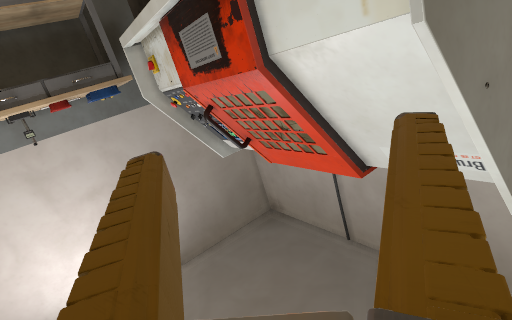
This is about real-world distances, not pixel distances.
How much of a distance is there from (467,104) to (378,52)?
0.215 metres

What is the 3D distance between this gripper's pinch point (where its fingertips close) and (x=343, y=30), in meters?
0.601

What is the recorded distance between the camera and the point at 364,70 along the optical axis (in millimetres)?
739

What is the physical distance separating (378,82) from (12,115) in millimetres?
2568

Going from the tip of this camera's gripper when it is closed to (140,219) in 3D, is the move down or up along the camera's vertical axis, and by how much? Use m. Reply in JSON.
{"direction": "down", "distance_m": 0.023}

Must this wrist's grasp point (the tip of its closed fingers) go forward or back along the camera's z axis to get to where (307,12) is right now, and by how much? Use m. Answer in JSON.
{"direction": "forward", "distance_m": 0.556}

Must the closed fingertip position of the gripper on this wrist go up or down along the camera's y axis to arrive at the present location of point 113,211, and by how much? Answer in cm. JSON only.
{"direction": "down", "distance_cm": 2.1}

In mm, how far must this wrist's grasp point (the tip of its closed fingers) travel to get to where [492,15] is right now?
632

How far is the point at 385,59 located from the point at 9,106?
2.457 m

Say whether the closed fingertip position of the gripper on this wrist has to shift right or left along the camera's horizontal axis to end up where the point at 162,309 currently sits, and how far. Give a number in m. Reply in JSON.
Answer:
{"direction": "left", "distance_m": 0.034}

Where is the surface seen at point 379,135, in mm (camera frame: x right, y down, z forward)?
(391, -78, 965)

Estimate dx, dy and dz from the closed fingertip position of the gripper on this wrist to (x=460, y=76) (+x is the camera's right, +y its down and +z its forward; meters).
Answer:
(0.334, -0.139, 0.345)

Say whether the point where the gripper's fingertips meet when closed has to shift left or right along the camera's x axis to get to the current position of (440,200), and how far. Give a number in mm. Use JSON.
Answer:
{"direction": "right", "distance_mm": 40}

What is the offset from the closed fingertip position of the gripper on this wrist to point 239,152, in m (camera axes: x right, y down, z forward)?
(-0.221, -0.093, 3.707)

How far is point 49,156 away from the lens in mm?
2761

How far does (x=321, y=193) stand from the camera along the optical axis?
10.486 feet

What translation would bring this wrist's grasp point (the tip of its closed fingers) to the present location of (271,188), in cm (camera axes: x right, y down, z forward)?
(19.3, 37.7, 383.9)

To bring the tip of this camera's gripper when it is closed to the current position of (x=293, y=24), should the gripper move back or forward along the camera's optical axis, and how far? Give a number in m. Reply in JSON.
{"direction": "forward", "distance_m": 0.606}

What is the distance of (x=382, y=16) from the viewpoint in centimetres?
58.8

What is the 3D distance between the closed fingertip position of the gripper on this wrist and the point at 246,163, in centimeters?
378.6
